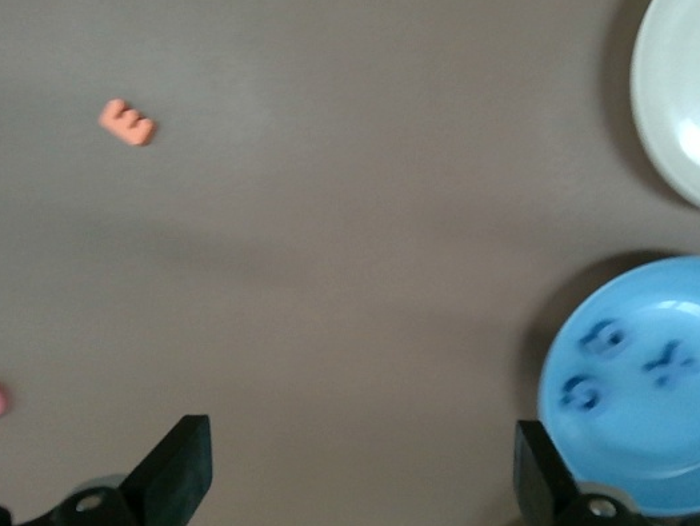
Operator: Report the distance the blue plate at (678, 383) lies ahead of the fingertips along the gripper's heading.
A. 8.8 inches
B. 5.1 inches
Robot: A
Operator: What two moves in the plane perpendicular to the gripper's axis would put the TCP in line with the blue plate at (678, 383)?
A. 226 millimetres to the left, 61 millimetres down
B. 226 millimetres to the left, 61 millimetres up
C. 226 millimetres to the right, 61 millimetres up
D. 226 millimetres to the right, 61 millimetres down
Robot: D
